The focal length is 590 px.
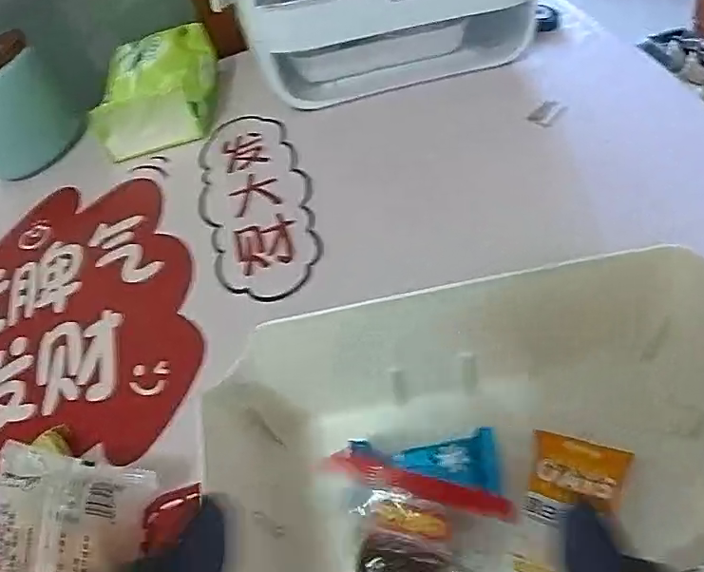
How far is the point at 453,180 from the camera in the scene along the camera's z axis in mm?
426

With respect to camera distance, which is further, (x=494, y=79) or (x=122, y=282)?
(x=494, y=79)

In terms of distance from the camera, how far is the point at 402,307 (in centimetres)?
25.8

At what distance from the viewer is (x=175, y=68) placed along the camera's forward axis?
48.4cm

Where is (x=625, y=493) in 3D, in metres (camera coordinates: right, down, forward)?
(0.140, 0.103, 0.261)

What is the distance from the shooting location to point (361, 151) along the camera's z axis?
0.462 metres

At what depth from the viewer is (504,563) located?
0.759ft

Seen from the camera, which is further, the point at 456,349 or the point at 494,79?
the point at 494,79

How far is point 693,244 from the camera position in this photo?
0.355 m

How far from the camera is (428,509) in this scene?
25.1 cm

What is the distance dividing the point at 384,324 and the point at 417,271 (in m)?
0.118

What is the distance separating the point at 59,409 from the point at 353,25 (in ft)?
1.167

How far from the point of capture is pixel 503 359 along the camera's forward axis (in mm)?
297

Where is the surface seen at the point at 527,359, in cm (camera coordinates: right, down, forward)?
(9.3, 3.8, 30.0)

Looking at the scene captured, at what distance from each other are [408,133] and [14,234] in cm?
37.1

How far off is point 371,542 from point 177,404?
0.518 ft

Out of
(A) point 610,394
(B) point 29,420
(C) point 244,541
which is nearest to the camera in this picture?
(C) point 244,541

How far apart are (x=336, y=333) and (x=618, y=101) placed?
1.197 feet

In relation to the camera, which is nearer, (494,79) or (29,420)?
(29,420)

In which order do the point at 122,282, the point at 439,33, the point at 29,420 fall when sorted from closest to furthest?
the point at 29,420 → the point at 122,282 → the point at 439,33

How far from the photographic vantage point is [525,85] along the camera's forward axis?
1.614 ft

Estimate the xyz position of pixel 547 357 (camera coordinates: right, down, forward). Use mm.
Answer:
(105, 37, 300)

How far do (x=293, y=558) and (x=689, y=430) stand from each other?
0.220 metres
